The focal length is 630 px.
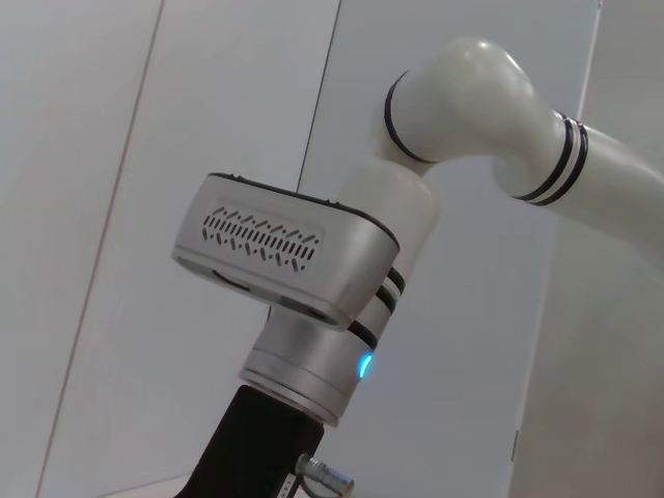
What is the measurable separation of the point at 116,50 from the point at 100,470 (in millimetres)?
430

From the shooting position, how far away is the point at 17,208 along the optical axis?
517 mm

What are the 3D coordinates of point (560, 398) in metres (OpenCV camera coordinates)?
(0.598, 0.374, 1.618)

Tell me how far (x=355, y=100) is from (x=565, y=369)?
3.317ft

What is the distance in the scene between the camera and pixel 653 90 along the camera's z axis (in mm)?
1682

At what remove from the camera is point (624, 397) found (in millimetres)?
1594

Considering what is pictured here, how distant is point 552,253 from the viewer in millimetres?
886

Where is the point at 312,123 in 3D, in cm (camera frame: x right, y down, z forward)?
(-1.9, -20.2, 99.8)

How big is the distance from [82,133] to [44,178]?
5.7 centimetres

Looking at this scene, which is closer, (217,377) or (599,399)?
(217,377)

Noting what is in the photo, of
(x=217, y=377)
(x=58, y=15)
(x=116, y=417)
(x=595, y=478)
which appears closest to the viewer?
(x=58, y=15)

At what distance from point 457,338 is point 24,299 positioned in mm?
571

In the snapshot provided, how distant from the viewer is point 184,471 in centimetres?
82.3

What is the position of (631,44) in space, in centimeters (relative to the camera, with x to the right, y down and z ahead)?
(82.0, -55.8, 170.9)

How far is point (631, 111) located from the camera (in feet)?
5.531

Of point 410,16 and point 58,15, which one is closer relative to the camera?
point 58,15

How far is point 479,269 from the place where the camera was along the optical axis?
90.0 centimetres

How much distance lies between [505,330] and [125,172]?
54.8 cm

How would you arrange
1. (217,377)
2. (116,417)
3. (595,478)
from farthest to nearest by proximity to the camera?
(595,478)
(217,377)
(116,417)

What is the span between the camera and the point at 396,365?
2.972 ft

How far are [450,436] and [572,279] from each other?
92.8cm

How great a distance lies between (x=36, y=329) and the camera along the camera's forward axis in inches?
21.94

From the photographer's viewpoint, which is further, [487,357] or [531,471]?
[531,471]
